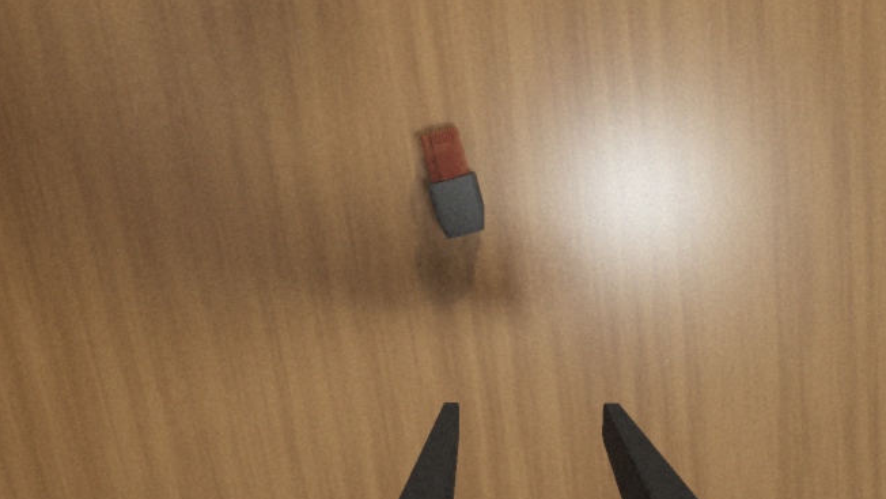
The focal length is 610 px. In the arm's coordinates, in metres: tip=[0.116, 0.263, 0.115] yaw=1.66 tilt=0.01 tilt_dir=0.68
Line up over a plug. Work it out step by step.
Plug: pixel (453, 185)
Going straight down, the gripper lands at: (516, 321)
Error right in the picture ≈ -0.021 m
Error up in the picture ≈ 0.048 m
Picture right, in the arm's axes = (cos(yaw), sin(yaw)) = (cos(1.66), sin(1.66)) = (-0.089, 0.996)
Picture up, in the arm's axes = (-sin(yaw), cos(yaw)) = (-0.996, -0.089)
Move = error right × picture right + error up × picture up = -0.021 × (-0.089, 0.996) + 0.048 × (-0.996, -0.089) = (-0.046, -0.025) m
New position = tip + move = (0.116, 0.263) + (-0.046, -0.025) = (0.070, 0.238) m
Length of the move = √((-0.046)² + (-0.025)²) = 0.052 m
Already lined up (within 0.02 m)? 0.052 ≥ 0.02, so no
